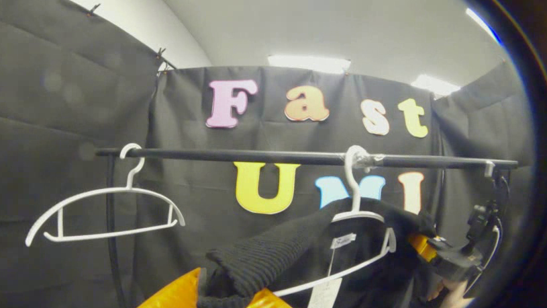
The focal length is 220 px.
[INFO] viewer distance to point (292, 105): 44 inches.
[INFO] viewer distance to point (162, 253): 33 inches.
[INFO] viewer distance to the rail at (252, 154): 12 inches.
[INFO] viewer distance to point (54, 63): 18 inches.
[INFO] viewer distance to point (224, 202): 37 inches.
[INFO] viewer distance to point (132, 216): 35 inches.
